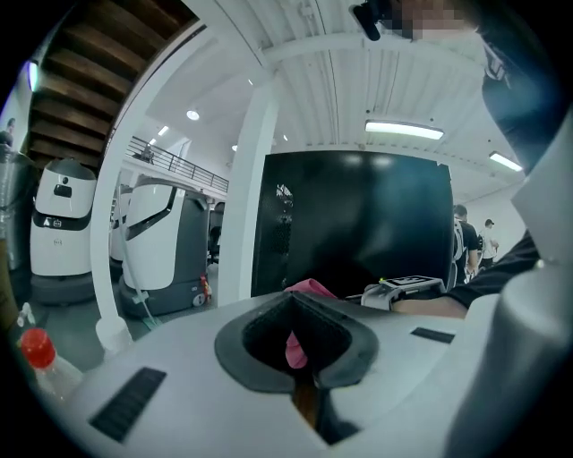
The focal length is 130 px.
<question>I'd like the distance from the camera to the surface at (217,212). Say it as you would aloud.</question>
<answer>one hundred ninety-two centimetres</answer>
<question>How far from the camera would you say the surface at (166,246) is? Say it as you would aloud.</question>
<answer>eighty centimetres</answer>
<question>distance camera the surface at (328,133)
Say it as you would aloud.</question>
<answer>two hundred nineteen centimetres</answer>
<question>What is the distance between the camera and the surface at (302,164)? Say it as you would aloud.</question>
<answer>twenty-four centimetres</answer>
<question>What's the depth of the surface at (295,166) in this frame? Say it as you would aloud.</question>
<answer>twenty-five centimetres</answer>
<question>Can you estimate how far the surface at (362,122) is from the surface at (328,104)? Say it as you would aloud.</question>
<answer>sixty-five centimetres</answer>
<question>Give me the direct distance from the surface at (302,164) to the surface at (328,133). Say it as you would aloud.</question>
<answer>two hundred sixty centimetres</answer>
